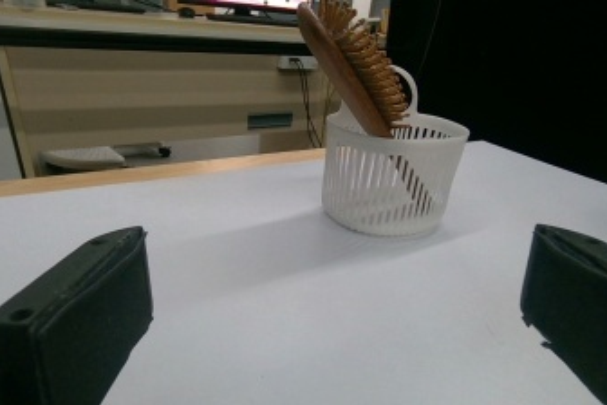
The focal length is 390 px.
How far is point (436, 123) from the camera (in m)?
0.406
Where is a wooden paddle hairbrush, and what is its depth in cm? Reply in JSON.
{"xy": [338, 40], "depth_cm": 26.7}
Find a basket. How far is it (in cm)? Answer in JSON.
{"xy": [389, 176], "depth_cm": 33.0}
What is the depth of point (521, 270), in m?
0.334
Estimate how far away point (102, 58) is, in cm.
123.8
